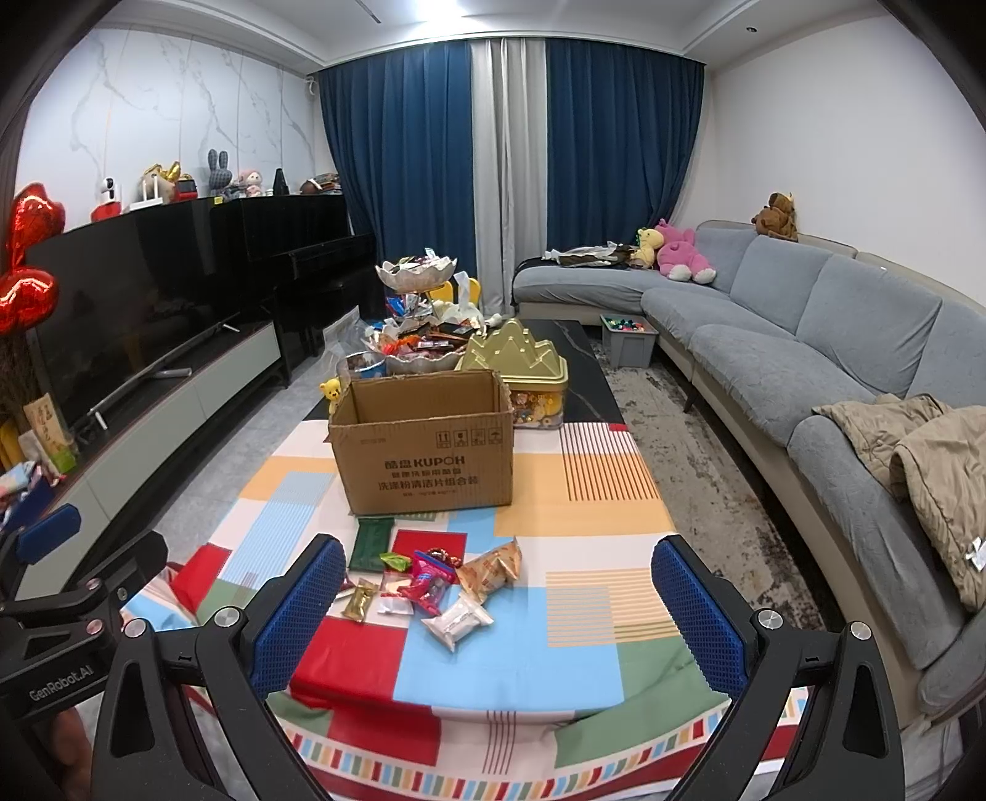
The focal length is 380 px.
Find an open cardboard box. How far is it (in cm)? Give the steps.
Location: (426, 467)
Edges: (333, 452), (513, 435)
Size in the image = sqrt((513 - 333)^2 + (452 - 435)^2) = 181 px
Physical size ≈ 22.9 cm
Depth = focal length * physical size / size in the image = 380 * 22.9 / 181 = 48.1 cm
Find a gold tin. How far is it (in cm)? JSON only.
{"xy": [524, 369], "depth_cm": 65.9}
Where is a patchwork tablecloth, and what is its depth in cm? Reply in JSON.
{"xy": [493, 653], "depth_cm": 34.1}
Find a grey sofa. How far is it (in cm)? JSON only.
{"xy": [801, 357], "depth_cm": 101.9}
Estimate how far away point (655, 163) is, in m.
2.201
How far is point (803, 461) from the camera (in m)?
0.702
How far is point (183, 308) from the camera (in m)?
1.310
